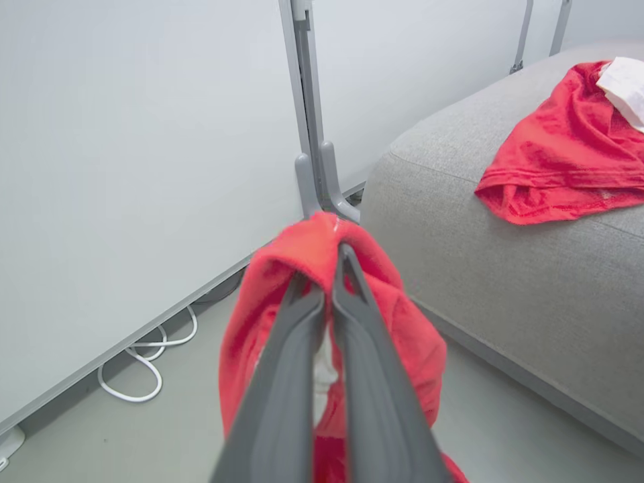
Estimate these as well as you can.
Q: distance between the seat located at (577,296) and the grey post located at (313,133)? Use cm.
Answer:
about 57.6 cm
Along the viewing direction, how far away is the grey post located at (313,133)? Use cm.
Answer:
about 72.6 cm
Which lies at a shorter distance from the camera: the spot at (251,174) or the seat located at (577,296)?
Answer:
the seat located at (577,296)
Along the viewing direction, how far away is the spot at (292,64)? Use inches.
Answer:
about 24.0 in
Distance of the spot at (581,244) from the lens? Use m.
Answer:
about 0.304 m
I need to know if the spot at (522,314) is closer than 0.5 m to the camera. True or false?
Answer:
true
